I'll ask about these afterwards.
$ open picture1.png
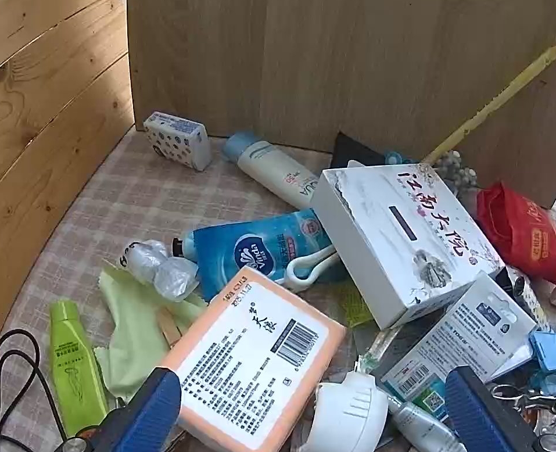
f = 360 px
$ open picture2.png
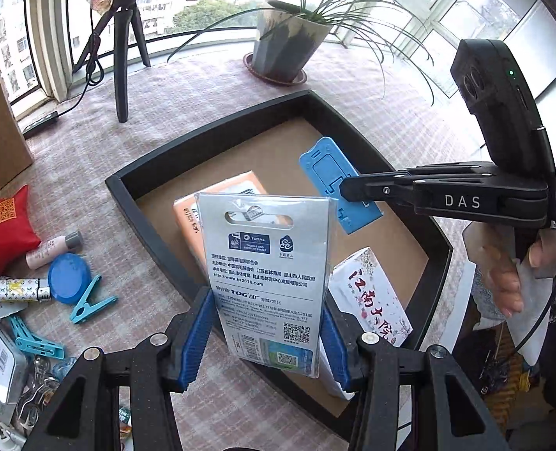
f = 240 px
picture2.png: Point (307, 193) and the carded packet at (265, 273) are 21.4 centimeters apart.
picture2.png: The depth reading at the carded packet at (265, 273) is 10.0 centimeters.
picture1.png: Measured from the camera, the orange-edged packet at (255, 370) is 19.3 centimeters away.
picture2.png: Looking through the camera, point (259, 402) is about 18.4 centimeters away.
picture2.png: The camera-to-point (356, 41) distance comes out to 73.8 centimeters.
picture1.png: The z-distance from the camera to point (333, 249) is 27.7 centimeters.
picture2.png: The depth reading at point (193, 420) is 15.5 centimeters.
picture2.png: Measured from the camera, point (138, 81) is 28.6 centimeters away.
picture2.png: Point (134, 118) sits 25.8 centimeters from the camera.
